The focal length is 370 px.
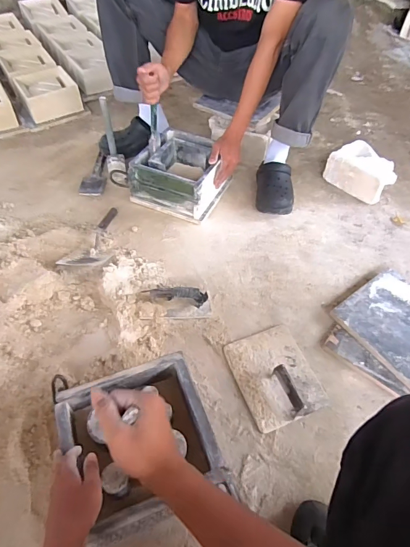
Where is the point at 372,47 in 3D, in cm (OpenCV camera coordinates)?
(92.5, -124.6, 204.5)

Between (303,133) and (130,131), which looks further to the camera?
(130,131)

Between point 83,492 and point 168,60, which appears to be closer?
point 83,492

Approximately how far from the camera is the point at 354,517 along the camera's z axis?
0.35 m

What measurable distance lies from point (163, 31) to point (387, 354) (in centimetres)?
107.8

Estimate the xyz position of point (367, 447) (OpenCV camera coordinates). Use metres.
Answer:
(0.163, 0.176, 0.373)

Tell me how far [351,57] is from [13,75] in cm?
173.8

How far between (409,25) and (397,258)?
67.48 inches

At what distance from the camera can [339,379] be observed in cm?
81.5

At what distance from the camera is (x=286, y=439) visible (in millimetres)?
738

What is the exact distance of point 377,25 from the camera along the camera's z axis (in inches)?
83.83

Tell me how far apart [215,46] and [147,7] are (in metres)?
0.22

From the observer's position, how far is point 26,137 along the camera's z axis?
1394 millimetres

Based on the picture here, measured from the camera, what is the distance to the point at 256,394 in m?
0.79

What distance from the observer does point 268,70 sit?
3.172 feet

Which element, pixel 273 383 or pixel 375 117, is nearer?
pixel 273 383

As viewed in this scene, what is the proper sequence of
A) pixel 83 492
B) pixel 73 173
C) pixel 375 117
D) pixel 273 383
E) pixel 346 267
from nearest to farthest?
pixel 83 492, pixel 273 383, pixel 346 267, pixel 73 173, pixel 375 117

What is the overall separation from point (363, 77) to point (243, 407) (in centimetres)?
172.5

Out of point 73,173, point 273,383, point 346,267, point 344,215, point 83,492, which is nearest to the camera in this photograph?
point 83,492

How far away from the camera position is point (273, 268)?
3.270 feet

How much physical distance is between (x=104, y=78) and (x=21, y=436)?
1376 millimetres

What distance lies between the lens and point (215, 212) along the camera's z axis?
43.17 inches

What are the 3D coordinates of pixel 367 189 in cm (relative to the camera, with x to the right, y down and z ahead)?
(50.2, -26.1, 114.8)
